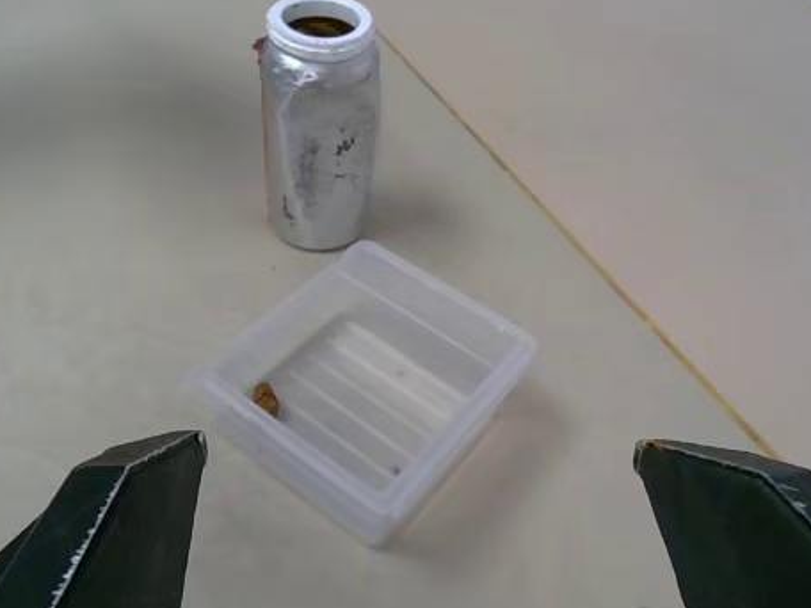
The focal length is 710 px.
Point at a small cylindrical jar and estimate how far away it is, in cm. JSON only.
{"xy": [317, 54], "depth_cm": 27.4}
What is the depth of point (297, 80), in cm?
27.7
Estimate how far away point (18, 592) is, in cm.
6.1
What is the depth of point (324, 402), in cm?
29.4
